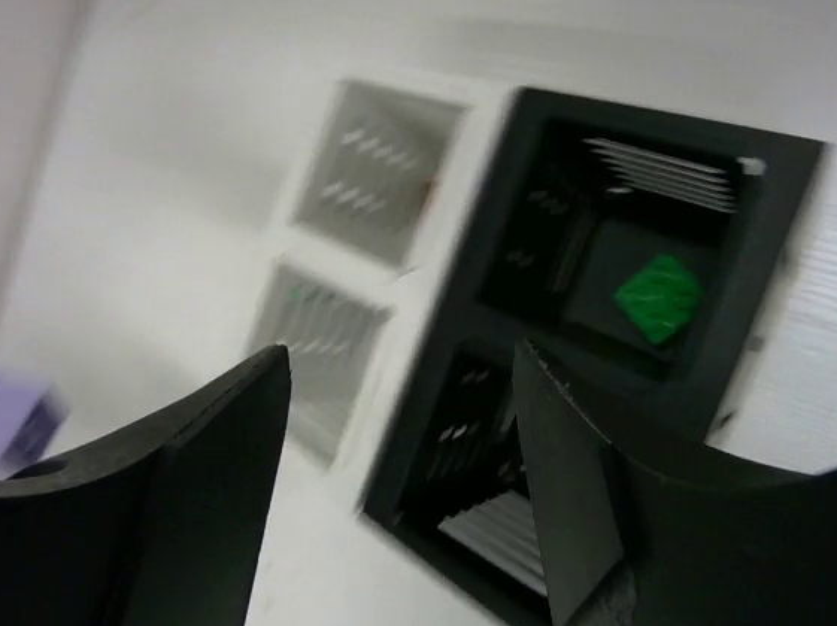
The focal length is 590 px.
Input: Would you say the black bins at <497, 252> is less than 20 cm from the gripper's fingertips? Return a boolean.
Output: true
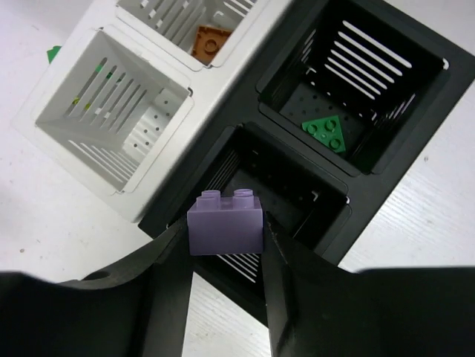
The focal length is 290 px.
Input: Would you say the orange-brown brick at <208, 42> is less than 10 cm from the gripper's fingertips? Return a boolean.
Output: false
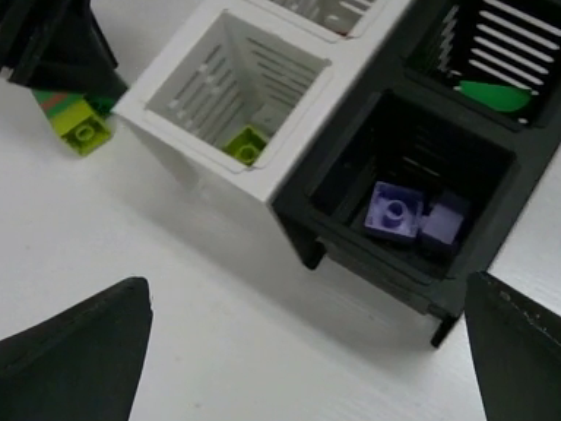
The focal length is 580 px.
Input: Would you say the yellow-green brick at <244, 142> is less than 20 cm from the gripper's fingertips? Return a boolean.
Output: false
